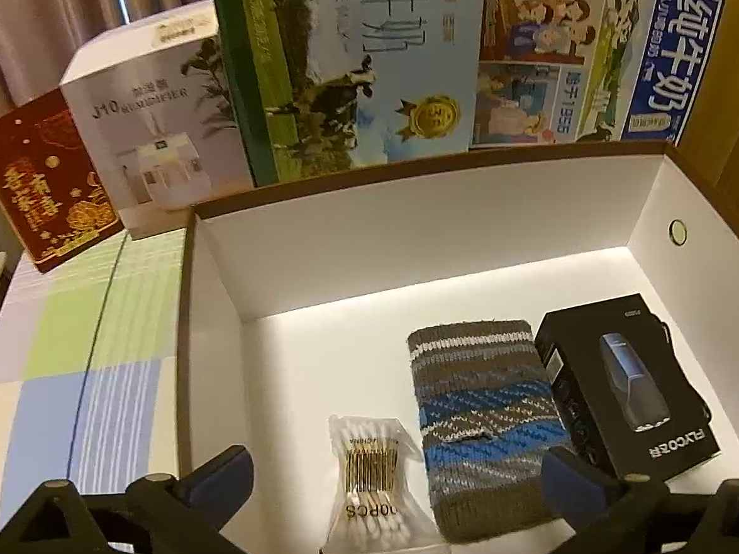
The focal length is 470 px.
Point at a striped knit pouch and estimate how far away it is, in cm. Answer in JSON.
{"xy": [480, 417], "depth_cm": 27.1}
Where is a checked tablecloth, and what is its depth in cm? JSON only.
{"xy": [77, 341], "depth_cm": 33.2}
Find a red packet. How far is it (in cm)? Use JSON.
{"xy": [43, 184], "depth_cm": 31.4}
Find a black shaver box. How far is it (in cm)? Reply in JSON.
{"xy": [624, 392], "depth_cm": 25.5}
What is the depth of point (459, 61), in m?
0.334
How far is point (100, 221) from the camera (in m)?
0.380
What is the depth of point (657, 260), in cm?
34.4
